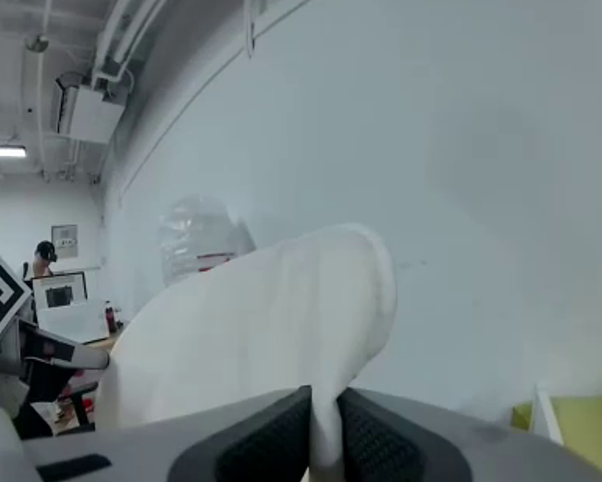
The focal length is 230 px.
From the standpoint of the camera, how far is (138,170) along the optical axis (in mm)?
2068

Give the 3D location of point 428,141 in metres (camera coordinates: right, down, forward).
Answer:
(0.306, -0.257, 0.526)

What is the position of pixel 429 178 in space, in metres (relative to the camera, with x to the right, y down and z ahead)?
(0.307, -0.160, 0.525)

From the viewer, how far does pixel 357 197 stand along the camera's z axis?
0.650 metres

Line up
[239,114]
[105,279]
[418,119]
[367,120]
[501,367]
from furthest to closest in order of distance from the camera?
1. [105,279]
2. [239,114]
3. [367,120]
4. [418,119]
5. [501,367]

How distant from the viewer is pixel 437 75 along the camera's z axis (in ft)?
1.649

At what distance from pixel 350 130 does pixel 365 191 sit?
19.4 centimetres

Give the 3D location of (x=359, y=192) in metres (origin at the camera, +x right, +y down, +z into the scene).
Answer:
(0.160, -0.137, 0.646)

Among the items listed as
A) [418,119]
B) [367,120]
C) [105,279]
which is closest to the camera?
[418,119]

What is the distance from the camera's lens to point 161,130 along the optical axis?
1678mm

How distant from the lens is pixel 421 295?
529mm

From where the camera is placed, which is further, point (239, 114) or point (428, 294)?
point (239, 114)

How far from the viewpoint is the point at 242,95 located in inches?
39.56

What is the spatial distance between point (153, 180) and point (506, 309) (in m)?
2.182

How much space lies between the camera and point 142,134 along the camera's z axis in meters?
2.041

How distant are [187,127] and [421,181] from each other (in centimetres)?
138.6

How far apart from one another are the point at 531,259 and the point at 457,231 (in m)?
0.178

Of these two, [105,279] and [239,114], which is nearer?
[239,114]

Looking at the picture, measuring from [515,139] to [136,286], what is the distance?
114.49 inches

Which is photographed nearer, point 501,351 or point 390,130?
point 501,351

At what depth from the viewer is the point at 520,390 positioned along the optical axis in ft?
1.141

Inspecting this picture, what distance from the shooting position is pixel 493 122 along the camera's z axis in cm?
42.4

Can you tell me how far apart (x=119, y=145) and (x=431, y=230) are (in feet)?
12.649
